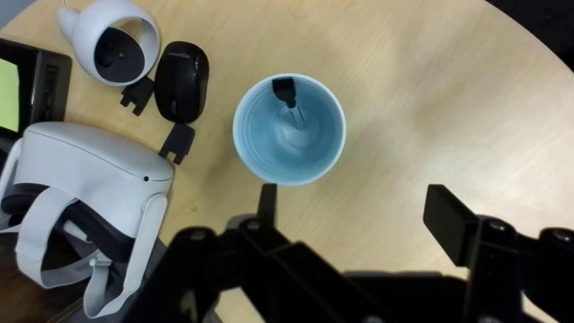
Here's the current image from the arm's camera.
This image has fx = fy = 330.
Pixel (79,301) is 7.3 cm above the table.
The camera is 39.8 cm above the table.
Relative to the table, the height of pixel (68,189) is 9.0 cm.
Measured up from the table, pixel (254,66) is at 0.0 cm.
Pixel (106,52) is 4.2 cm above the table.
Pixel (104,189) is 8.8 cm above the table.
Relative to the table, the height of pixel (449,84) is 0.0 cm.
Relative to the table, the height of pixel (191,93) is 2.6 cm.
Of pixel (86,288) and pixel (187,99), pixel (86,288) is higher.
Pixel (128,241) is 7.6 cm above the table.
